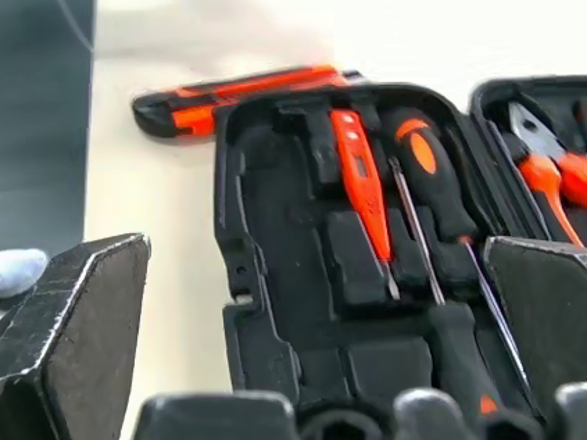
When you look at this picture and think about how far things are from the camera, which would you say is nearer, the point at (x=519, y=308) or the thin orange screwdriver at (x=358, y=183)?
The point at (x=519, y=308) is nearer the lens.
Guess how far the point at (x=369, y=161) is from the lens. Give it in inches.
It's about 11.7 inches away.
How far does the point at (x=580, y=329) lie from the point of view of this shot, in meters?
Maybe 0.074 meters.
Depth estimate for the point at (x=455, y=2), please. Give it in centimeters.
Roughly 41.0 centimeters.
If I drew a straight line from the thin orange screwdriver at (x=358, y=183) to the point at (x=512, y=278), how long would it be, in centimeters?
About 19.1 centimeters.
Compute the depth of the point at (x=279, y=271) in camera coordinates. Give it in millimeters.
That's 263 millimeters.
